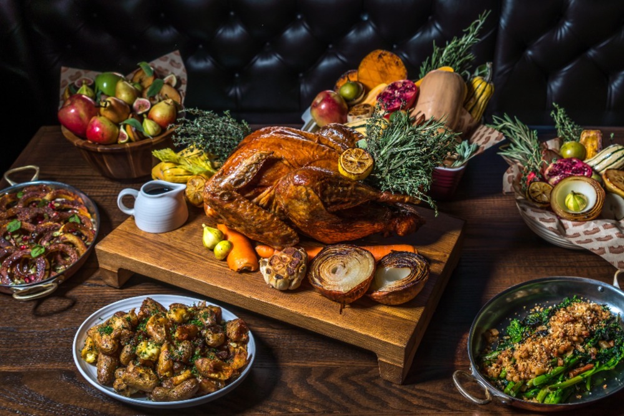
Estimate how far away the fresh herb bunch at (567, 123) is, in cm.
218.0
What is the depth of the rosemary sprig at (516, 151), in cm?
209.4
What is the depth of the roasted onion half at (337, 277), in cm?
162.6
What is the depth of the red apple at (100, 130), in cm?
215.6
